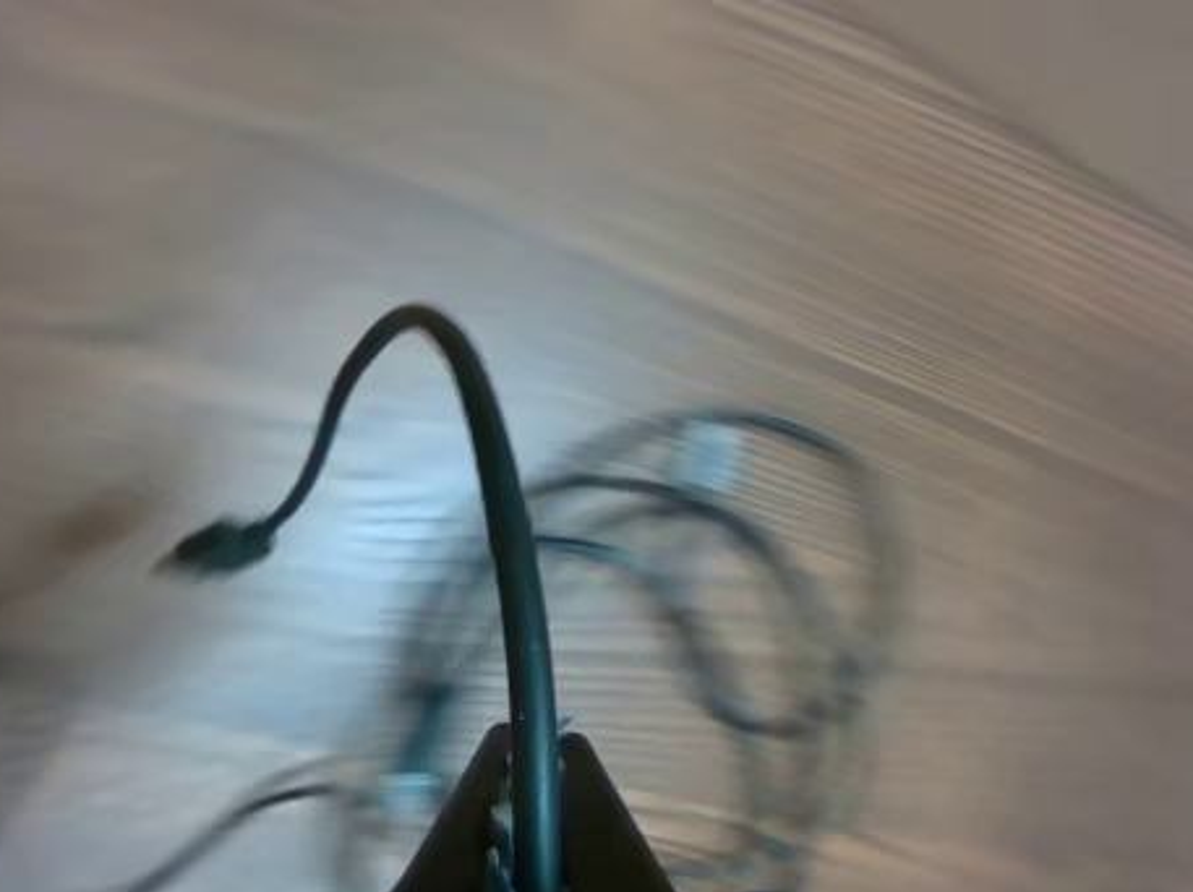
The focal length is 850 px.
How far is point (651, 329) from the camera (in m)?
0.359
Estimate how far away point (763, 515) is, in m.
0.381
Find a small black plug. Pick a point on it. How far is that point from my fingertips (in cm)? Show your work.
Where the fingertips would meet: pixel (539, 771), depth ≈ 9.5 cm
Small black plug: pixel (223, 546), depth ≈ 29.1 cm
Ahead = object depth - fingertip depth = 29.1 - 9.5 = 19.6 cm
Right of the fingertips ≈ -11.1 cm
Down from the fingertips ≈ -0.8 cm
Distance = √(ahead² + right² + down²) = √(19.6² + (-11.1)² + (-0.8)²) = 22.5 cm
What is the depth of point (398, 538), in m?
0.315
